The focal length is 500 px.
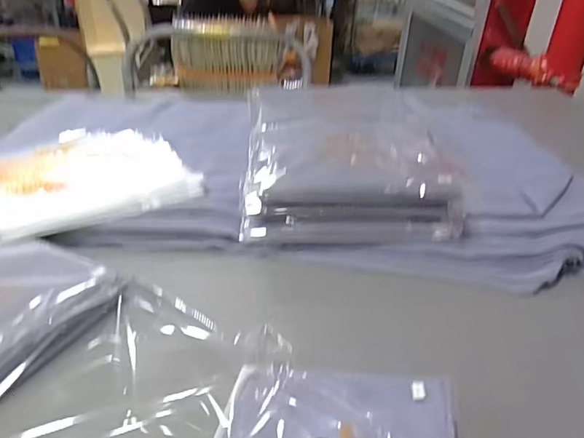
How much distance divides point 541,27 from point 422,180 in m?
1.293

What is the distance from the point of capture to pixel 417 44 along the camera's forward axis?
7.227ft

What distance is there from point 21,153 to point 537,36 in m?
1.599

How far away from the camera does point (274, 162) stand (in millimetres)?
733

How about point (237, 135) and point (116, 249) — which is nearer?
point (116, 249)

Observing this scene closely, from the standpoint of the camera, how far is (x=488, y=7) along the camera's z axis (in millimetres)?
1672

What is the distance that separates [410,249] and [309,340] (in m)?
0.199

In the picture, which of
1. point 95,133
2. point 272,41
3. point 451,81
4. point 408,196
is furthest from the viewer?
point 451,81

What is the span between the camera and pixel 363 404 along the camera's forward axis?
44.2cm

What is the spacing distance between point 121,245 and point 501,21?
1529 millimetres

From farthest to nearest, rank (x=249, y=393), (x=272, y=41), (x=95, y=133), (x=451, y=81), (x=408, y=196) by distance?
(x=451, y=81)
(x=272, y=41)
(x=95, y=133)
(x=408, y=196)
(x=249, y=393)

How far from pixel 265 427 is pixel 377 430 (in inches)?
3.65

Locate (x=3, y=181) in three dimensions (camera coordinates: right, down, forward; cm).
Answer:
(-45.3, -5.9, 78.2)

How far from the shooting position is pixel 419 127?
0.849m

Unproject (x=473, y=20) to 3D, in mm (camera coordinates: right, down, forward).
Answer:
(626, -684, 1717)

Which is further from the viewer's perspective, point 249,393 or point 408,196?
point 408,196

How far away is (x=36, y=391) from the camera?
51.4 cm

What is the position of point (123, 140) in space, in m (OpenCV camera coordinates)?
(-0.317, -0.149, 0.937)

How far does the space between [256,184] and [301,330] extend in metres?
0.225

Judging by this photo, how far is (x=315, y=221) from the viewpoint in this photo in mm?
718

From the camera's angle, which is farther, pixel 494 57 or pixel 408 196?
pixel 494 57

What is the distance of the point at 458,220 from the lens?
2.363ft

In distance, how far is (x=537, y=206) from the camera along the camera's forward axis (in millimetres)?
810
